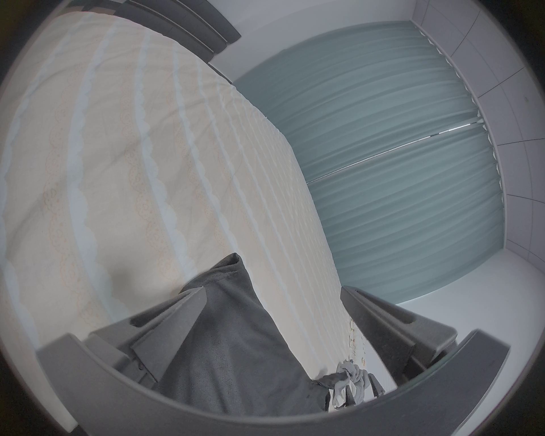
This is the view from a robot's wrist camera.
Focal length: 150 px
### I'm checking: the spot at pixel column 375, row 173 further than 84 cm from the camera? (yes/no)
Yes

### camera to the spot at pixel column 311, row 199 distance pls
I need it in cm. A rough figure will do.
109 cm

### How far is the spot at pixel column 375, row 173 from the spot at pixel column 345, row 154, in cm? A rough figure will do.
33 cm

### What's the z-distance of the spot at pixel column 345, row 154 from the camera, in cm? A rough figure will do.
124 cm

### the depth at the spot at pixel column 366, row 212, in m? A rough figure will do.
1.27 m

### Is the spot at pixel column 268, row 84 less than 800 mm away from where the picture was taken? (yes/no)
No

